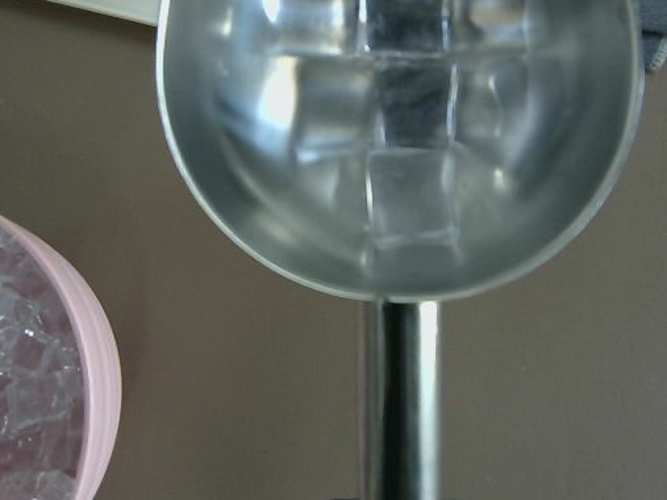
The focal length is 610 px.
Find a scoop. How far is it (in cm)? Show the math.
Pixel: (400, 73)
Endpoints: (203, 205), (599, 205)
Span in pixels = 599 - 203 = 396 px
Physical span ≈ 7.6 cm
Depth = focal length · physical span / span in pixels = 610 · 7.6 / 396 = 11.7 cm
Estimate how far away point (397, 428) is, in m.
0.102
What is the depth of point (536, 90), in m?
0.124
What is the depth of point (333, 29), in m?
0.127
